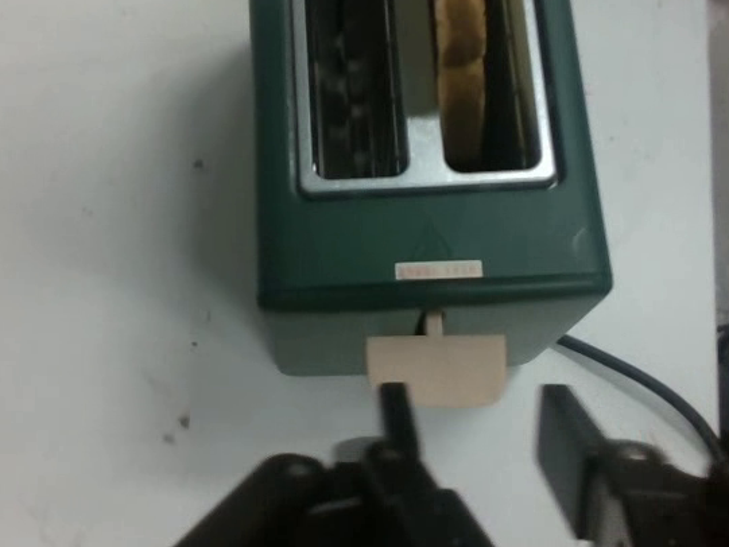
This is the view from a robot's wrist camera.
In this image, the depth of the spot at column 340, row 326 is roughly 32 cm.
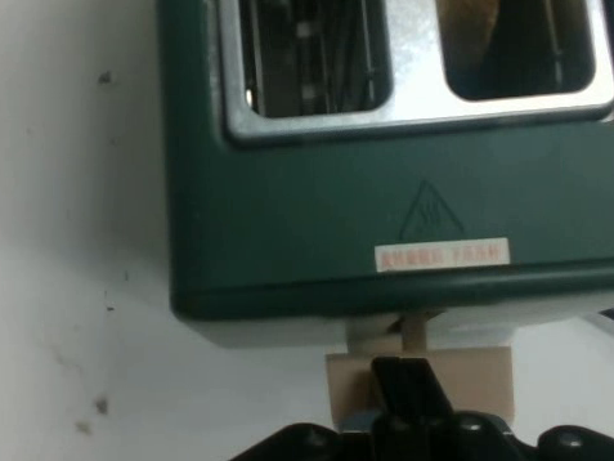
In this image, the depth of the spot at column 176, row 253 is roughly 19 cm.
